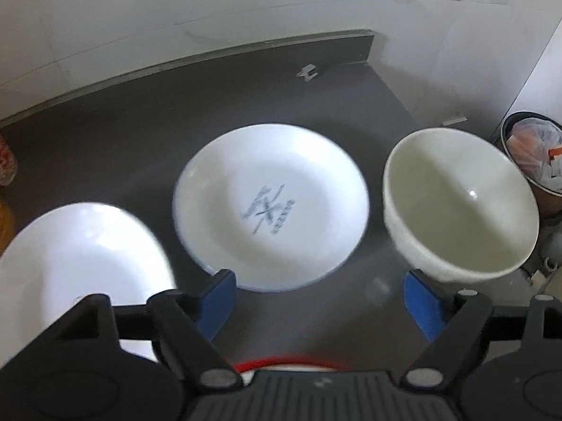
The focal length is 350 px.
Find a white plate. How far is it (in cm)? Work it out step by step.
Location: (271, 203)
Endpoints: (173, 207), (368, 207)
Span in the image = 368 - 173 = 195 px
Real span ≈ 17.6 cm
Depth = focal length × real span / span in the image = 350 × 17.6 / 195 = 31.6 cm
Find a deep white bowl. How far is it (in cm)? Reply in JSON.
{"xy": [460, 210], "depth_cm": 35.8}
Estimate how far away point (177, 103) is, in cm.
40.8
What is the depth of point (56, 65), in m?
0.305
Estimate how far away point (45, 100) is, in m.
0.328
